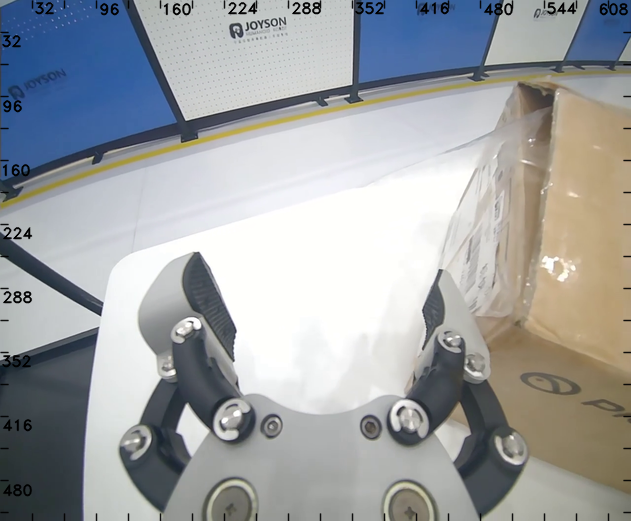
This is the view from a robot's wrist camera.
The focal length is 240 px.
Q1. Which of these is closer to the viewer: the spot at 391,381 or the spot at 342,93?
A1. The spot at 391,381

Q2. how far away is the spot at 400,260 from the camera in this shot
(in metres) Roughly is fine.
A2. 0.28 m

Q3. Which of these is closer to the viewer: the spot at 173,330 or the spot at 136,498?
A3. The spot at 173,330

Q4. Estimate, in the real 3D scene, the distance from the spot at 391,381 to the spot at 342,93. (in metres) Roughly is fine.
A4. 2.53 m

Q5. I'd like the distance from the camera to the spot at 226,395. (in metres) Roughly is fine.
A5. 0.07 m

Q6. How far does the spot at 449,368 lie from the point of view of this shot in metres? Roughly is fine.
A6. 0.07 m

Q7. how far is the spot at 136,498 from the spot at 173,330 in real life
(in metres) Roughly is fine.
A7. 0.21 m

